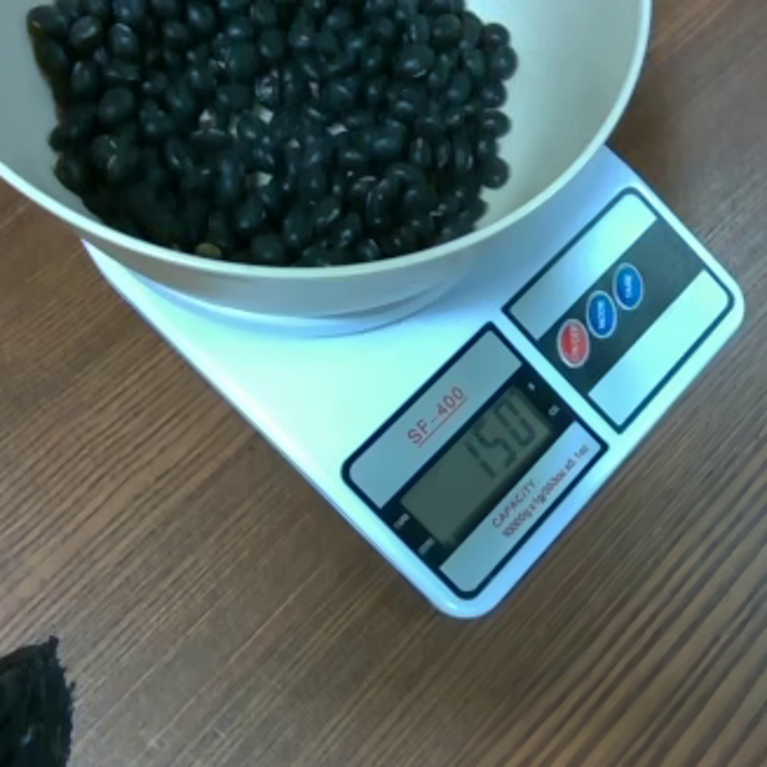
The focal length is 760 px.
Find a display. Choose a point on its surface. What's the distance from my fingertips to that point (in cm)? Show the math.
Where the fingertips would meet: at (432, 693), depth ≈ 9.5 cm
Display: at (503, 442), depth ≈ 23.7 cm
Ahead = object depth - fingertip depth = 23.7 - 9.5 = 14.2 cm
Right of the fingertips ≈ 2.0 cm
Down from the fingertips ≈ -2.8 cm
Straight-line distance = √(ahead² + right² + down²) = √(14.2² + 2.0² + (-2.8)²) = 14.6 cm
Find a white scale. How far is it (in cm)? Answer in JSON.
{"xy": [463, 418], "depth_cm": 23.5}
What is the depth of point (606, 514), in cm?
25.8
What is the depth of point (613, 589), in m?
0.25
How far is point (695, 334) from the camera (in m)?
0.26
